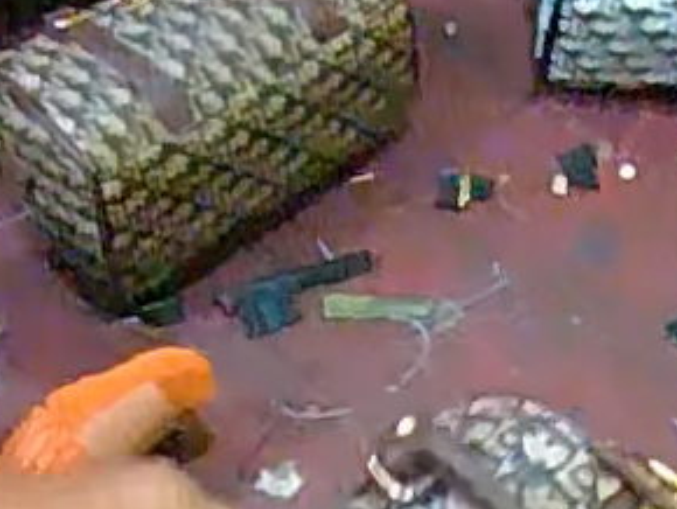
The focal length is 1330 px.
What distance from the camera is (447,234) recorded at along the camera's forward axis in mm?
826

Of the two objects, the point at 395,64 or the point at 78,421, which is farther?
the point at 395,64

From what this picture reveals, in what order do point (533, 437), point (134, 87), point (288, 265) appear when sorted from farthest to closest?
1. point (288, 265)
2. point (134, 87)
3. point (533, 437)

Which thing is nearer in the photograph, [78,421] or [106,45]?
[78,421]

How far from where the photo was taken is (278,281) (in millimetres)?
802

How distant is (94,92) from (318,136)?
12.6cm

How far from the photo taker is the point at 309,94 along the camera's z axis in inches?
28.95

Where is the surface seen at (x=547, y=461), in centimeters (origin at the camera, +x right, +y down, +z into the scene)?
(6.9, 6.9, 44.6)

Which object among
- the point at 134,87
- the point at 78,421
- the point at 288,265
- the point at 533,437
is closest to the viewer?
the point at 533,437

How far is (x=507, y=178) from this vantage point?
33.00 inches

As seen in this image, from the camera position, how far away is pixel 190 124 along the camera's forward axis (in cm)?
71.7

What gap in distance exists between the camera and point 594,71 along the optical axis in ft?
2.788

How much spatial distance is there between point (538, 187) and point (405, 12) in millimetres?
143

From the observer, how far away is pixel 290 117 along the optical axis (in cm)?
73.2

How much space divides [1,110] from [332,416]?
248 mm

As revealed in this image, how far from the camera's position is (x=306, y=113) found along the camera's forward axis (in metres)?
0.733

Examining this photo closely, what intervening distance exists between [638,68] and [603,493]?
0.447 m

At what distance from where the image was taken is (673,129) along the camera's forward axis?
0.863 metres

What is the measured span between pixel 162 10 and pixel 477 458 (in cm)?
38.7

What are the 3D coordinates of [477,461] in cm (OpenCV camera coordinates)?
(4.6, 6.9, 45.0)

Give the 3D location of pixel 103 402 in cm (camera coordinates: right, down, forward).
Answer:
(-11.1, 7.0, 62.6)

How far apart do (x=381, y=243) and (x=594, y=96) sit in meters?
0.183

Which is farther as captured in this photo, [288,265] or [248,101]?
[288,265]
